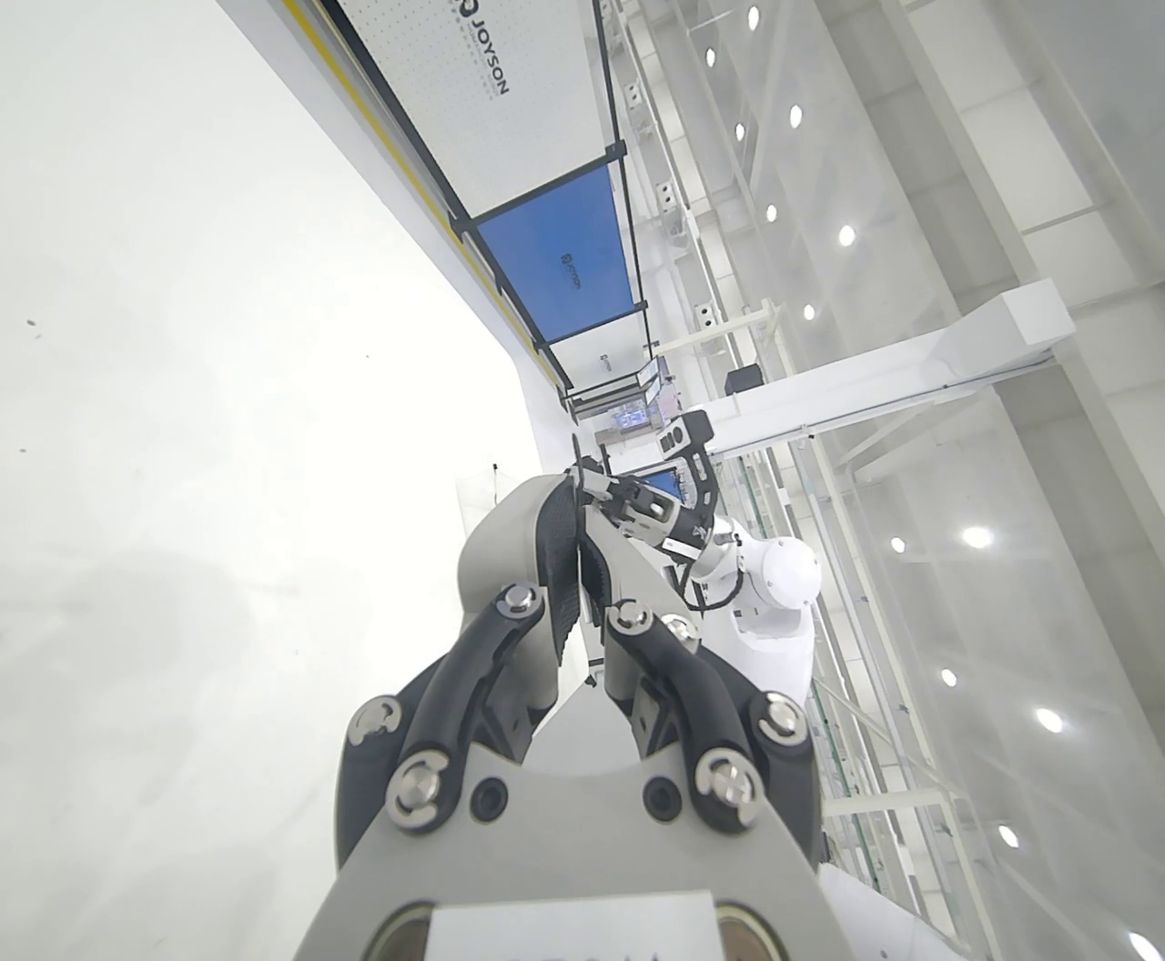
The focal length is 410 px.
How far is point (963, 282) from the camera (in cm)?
272.6
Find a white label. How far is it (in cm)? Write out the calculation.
Location: (641, 925)
Edges: (430, 925), (715, 925)
Size in pixels = 715 - 430 = 285 px
Real size: about 3.3 cm
Depth = focal length * real size / size in pixels = 410 * 3.3 / 285 = 4.7 cm
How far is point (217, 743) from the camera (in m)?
0.168
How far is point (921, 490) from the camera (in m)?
3.406
